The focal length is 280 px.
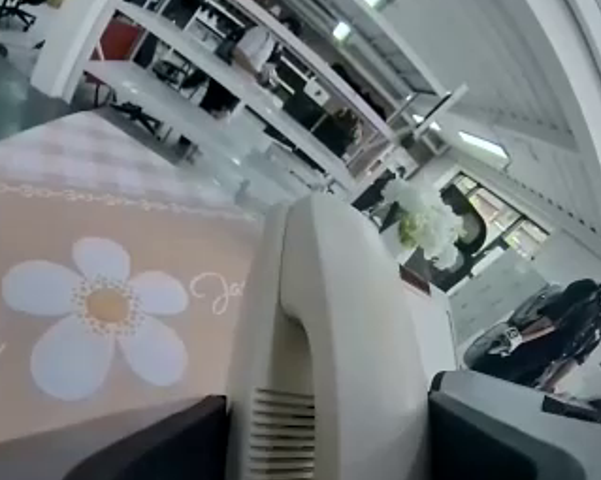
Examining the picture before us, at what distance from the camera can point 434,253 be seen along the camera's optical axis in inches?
14.55

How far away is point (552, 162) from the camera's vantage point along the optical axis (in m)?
2.558

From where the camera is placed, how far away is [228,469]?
79 millimetres

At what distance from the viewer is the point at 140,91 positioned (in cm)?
158.8

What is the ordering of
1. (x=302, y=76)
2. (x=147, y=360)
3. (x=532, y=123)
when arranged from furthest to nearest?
(x=302, y=76)
(x=532, y=123)
(x=147, y=360)

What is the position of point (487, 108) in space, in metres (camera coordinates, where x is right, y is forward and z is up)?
(2.400, 3.087, 1.768)

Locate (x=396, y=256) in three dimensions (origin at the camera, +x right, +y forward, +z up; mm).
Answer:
(154, 437, -27)

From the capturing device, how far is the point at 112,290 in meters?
0.256

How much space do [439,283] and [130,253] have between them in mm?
1182

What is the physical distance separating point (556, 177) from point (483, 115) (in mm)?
1244

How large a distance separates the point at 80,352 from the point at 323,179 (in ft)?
7.763

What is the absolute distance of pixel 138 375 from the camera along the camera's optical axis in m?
0.216

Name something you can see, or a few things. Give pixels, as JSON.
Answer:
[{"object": "handset", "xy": [330, 332]}]

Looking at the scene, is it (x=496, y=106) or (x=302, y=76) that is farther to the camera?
(x=302, y=76)

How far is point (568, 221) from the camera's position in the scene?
2922 mm

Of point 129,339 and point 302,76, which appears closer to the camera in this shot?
point 129,339

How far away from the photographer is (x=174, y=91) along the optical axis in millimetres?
2022

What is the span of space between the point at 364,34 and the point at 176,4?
213.12 inches
